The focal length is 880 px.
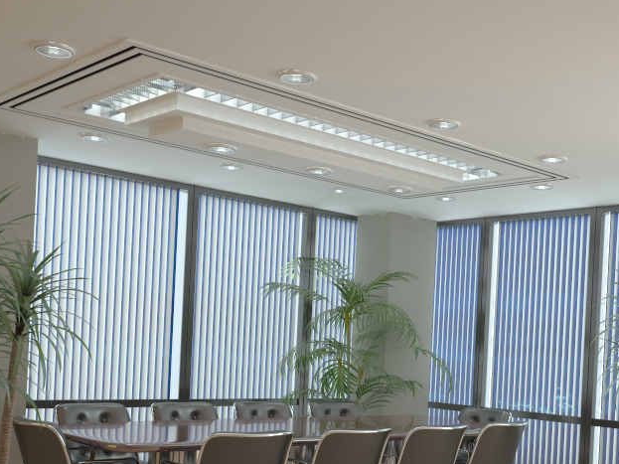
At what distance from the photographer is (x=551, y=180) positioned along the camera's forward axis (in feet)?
26.3

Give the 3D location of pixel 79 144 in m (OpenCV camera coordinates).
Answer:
(-1.96, -0.73, 7.91)

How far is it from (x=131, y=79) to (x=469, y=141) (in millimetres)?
2554

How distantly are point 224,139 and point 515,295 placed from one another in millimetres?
4888

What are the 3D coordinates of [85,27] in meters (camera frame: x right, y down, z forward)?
(-1.17, -1.07, 4.97)

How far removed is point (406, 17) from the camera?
14.6ft

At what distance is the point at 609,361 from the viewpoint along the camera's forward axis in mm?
9021

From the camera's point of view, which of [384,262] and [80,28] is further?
[384,262]

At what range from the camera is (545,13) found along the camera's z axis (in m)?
4.27

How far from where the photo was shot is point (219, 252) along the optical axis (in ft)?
32.1

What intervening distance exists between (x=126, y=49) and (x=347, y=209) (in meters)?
5.47

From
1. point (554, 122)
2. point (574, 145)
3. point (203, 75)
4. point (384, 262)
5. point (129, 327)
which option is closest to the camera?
point (203, 75)

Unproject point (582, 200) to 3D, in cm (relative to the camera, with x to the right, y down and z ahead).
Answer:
(281, -33, 894)

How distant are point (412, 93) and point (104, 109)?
2419 millimetres

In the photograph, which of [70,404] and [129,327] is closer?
[70,404]

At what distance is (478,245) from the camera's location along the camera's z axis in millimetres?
10653

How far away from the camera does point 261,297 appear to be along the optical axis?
10121mm

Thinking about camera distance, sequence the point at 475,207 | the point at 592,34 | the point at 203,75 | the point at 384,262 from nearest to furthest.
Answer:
the point at 592,34
the point at 203,75
the point at 475,207
the point at 384,262

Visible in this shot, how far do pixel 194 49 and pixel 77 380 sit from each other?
14.9ft

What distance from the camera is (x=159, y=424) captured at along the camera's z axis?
6679 mm

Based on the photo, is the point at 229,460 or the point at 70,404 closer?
the point at 229,460

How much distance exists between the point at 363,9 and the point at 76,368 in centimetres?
548

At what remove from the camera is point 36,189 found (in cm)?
857
